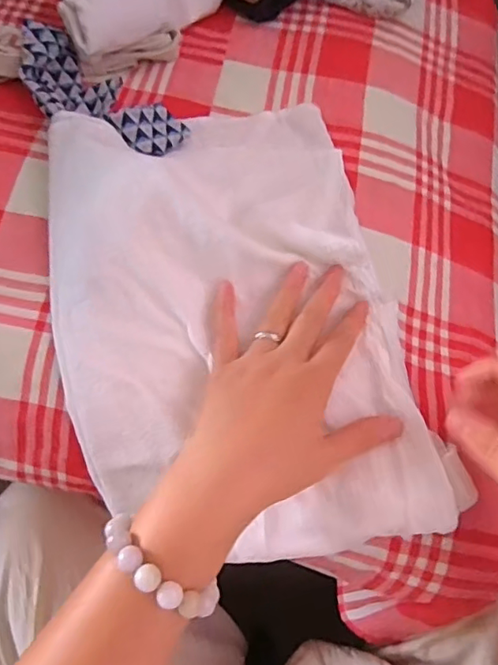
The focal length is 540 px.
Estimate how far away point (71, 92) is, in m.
0.44
